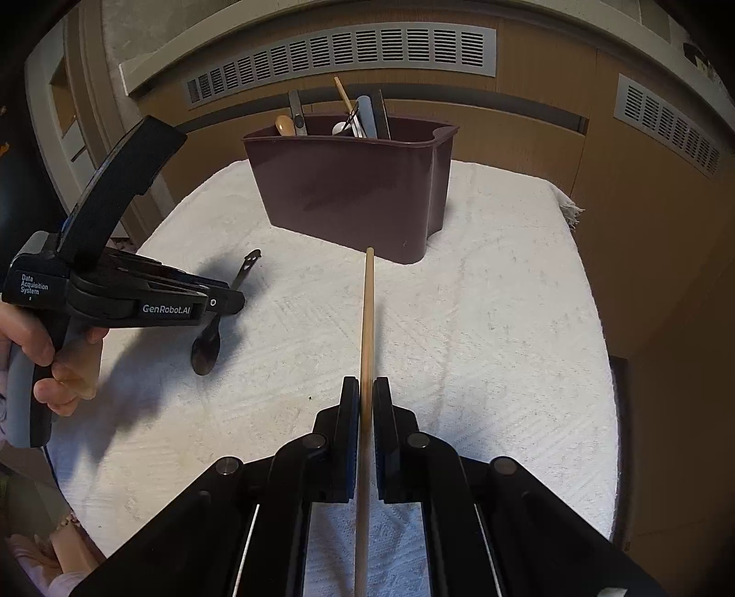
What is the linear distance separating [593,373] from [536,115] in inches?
14.47

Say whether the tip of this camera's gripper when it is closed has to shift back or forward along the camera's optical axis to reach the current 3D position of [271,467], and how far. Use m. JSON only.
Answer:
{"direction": "back", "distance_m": 0.065}

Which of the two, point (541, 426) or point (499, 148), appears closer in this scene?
point (541, 426)

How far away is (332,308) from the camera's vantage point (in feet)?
0.681

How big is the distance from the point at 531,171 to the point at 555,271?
0.789ft

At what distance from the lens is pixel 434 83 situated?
0.980 feet

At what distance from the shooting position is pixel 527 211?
27.8cm

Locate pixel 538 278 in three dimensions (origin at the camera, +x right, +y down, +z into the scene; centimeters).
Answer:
(15.0, -2.9, 21.1)

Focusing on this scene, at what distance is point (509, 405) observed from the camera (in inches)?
5.84

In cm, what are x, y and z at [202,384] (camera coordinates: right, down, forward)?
(-11.6, 5.2, 17.3)

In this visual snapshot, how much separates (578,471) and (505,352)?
97 mm

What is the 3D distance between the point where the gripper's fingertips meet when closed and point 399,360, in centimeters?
5.1

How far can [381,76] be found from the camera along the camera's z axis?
31.1 cm

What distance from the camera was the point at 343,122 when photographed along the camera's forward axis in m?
0.222

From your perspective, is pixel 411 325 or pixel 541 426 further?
pixel 411 325

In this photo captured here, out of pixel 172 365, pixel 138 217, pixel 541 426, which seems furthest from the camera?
pixel 138 217

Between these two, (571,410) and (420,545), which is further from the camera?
(571,410)

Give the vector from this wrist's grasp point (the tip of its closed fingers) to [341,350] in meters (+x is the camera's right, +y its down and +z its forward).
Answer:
(-0.017, -0.011, 0.055)

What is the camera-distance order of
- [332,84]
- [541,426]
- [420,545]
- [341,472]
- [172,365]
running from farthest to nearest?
[332,84]
[172,365]
[541,426]
[420,545]
[341,472]

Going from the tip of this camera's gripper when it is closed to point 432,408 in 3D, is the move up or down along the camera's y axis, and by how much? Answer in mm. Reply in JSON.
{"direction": "down", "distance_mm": 20}

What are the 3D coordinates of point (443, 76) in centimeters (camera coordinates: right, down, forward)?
(11.0, -33.1, 28.4)

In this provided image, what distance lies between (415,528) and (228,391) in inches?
5.62

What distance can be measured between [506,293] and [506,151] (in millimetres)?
286

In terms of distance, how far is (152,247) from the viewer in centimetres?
30.2

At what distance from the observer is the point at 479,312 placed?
19.4cm

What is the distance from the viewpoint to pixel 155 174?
0.312 ft

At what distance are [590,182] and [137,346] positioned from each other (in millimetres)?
632
